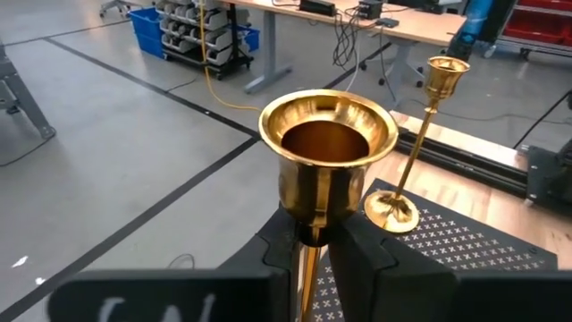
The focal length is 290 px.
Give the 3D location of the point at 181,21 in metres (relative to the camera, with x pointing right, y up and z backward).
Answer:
(-1.031, 1.381, -2.781)

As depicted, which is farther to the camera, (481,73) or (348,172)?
(481,73)

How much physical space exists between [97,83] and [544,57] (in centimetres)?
540.8

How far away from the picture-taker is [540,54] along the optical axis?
12.859ft

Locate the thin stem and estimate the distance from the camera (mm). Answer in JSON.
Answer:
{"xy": [308, 260], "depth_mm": 99}

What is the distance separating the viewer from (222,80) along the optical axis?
290.4 centimetres

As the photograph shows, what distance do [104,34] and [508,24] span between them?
207.02 inches

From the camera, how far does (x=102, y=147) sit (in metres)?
2.04

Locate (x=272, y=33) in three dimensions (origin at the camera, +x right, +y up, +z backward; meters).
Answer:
(-0.151, 1.212, -2.685)

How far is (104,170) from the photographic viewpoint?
6.069ft

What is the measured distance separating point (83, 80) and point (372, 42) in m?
3.37

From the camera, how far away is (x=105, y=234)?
1.48 meters

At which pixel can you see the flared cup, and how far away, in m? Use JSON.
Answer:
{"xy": [328, 148], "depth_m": 0.096}

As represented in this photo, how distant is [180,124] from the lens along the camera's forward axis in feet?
7.50

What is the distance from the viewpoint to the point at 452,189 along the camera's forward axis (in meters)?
0.60

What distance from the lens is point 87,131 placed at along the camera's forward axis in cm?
217.3

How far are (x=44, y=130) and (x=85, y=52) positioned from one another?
5.748 feet

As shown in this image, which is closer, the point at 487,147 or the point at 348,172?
the point at 348,172

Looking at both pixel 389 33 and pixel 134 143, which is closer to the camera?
pixel 389 33
